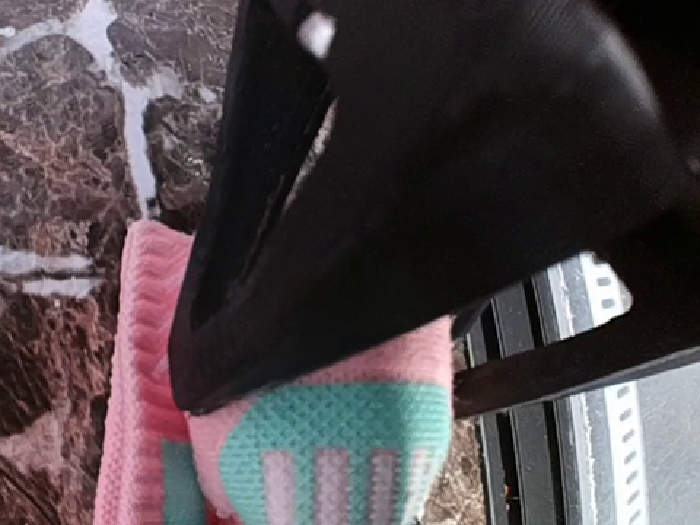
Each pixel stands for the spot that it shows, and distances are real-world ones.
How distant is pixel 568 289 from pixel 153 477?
0.582 feet

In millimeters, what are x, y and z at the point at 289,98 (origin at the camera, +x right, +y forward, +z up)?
(-8, 68, 23)

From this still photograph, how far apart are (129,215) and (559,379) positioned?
0.10 metres

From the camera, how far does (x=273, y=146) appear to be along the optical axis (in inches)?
2.79

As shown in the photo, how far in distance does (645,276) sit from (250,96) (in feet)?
0.22

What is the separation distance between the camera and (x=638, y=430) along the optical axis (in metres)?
0.22

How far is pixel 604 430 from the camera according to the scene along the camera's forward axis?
19.4 cm

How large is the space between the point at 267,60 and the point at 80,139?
0.06 metres

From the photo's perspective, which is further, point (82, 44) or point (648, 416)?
point (648, 416)

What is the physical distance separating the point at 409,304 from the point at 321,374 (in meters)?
0.03

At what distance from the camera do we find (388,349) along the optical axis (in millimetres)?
77

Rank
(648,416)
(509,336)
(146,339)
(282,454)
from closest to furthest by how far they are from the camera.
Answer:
(282,454), (146,339), (509,336), (648,416)

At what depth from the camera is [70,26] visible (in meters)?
0.11

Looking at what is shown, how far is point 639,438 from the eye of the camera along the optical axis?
215mm

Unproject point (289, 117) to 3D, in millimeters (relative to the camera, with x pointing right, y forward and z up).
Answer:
(-8, 69, 21)

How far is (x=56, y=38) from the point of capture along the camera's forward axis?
10.4 centimetres

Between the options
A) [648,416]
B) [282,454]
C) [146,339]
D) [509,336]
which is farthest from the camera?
[648,416]

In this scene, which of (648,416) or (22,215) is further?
(648,416)

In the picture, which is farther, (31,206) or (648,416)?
(648,416)

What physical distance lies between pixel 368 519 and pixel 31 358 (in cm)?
7.2

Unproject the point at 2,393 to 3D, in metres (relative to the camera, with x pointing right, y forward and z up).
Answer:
(-0.069, 0.081, -0.026)

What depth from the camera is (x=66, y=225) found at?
0.10 meters

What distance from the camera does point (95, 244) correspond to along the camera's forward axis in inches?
3.94
